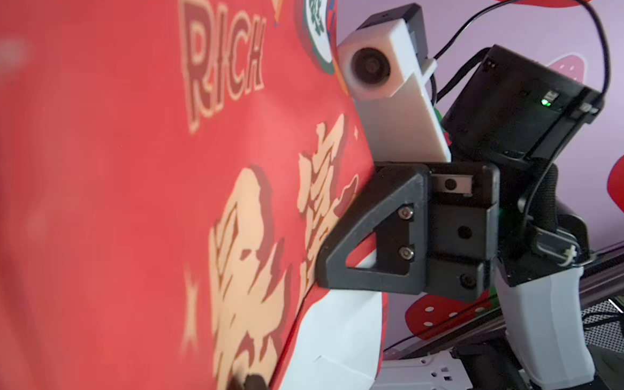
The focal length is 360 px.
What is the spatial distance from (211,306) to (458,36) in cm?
59.0

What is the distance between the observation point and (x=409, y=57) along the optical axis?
183mm

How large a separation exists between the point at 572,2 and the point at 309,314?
23.13 inches

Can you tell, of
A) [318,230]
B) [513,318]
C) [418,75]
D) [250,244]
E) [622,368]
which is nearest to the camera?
[250,244]

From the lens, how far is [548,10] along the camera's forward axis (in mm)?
544

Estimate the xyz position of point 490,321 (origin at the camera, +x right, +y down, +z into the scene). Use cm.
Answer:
(28.2, 19.5, 67.2)

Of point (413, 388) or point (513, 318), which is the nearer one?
point (513, 318)

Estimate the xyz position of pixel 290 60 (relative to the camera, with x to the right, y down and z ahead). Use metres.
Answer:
(-0.007, -0.038, 0.108)

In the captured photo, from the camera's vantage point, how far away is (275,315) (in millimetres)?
112

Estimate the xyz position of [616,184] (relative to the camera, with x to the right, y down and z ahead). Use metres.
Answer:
(0.415, -0.015, 0.606)

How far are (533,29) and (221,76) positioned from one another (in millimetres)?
607

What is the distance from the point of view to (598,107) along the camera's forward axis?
25.3cm

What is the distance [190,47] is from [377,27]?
0.485ft

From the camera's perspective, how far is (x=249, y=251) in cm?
9.2

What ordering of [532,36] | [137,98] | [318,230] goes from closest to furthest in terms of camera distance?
[137,98] → [318,230] → [532,36]

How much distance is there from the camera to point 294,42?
4.25 inches

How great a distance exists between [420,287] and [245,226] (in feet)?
0.434

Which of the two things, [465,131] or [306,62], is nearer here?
[306,62]

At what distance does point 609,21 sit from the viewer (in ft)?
1.769

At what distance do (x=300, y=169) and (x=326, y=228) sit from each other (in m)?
0.036

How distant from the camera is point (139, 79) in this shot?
4.3 centimetres

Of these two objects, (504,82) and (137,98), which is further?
(504,82)

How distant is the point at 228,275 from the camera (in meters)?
0.083
